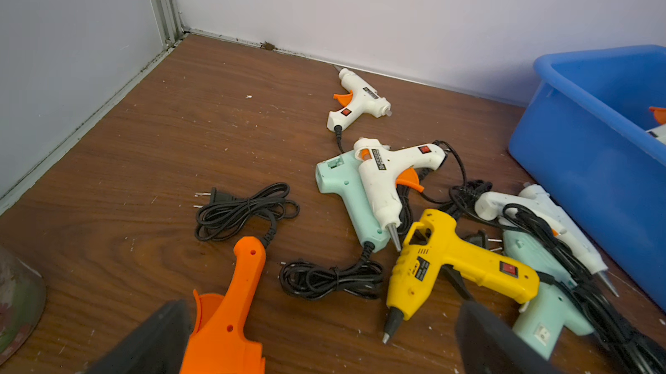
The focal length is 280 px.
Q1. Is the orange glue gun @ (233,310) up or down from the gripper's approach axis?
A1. The gripper should go down.

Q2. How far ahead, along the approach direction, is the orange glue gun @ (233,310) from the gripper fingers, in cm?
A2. It's 7.9 centimeters.

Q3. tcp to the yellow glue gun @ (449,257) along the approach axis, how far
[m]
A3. 0.129 meters.

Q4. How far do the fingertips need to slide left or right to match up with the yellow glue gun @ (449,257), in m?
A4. Something like 0.124 meters to the right.

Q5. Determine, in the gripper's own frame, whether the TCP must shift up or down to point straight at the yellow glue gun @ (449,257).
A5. Go down.

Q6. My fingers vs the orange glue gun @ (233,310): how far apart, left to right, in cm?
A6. It's 6.5 centimeters to the left.

